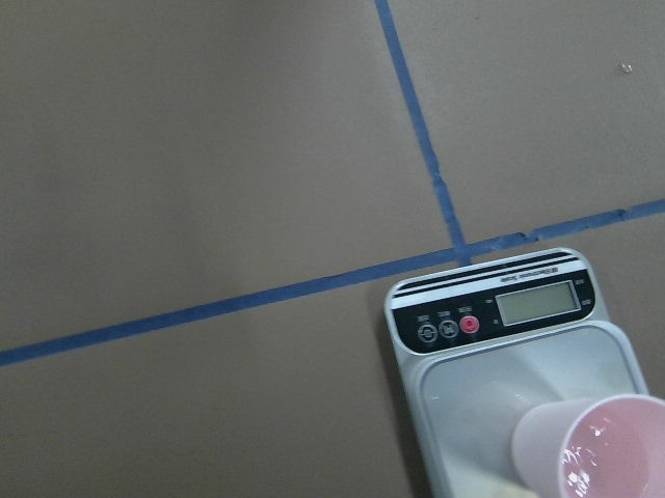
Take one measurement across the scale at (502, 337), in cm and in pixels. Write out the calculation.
Real span ≈ 14.8 cm
Edge pixels: (410, 405), (629, 346)
Span in the image = √((629 − 410)² + (405 − 346)²) = 227 px
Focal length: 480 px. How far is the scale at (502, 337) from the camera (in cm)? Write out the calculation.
Distance from the camera = focal length × real span ÷ span in the image = 480 × 14.8 ÷ 227 = 31.3 cm
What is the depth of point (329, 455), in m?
0.33
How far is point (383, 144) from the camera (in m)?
0.37
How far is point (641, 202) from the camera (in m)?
0.37
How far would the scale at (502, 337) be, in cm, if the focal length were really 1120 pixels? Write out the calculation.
Distance from the camera = focal length × real span ÷ span in the image = 1120 × 14.8 ÷ 227 = 73.0 cm
